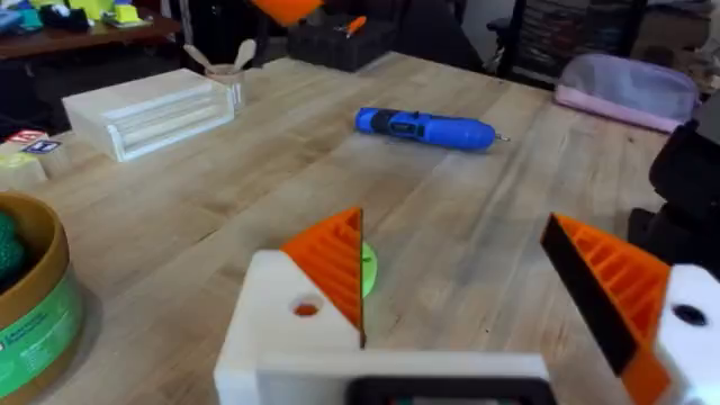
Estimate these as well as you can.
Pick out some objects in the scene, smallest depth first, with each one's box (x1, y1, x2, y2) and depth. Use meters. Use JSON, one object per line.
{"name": "brown container with green label", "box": [0, 192, 83, 405], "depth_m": 0.258}
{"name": "green round object", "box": [362, 242, 378, 298], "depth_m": 0.372}
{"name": "white wooden box", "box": [63, 69, 234, 162], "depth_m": 0.532}
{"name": "blue electric screwdriver", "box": [356, 108, 510, 150], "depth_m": 0.605}
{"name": "wooden spoon", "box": [233, 39, 256, 72], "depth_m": 0.643}
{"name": "small cup", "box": [205, 64, 244, 112], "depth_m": 0.649}
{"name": "pink transparent pencil case", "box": [555, 54, 700, 133], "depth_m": 0.752}
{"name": "black toolbox", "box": [288, 15, 396, 72], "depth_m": 0.857}
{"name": "black office chair", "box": [497, 0, 647, 88], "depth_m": 1.792}

